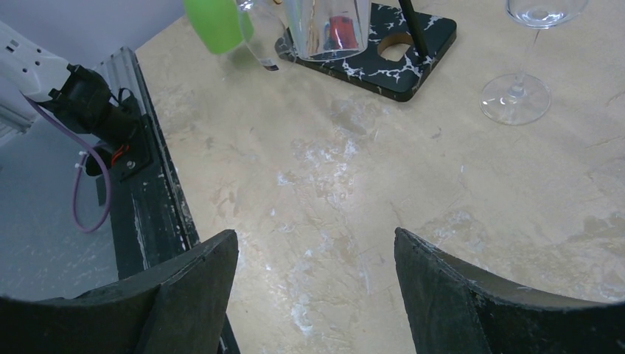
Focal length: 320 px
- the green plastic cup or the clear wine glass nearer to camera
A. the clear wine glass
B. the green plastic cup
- A
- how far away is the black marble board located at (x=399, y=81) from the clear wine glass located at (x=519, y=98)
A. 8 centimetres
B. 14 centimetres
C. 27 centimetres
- B
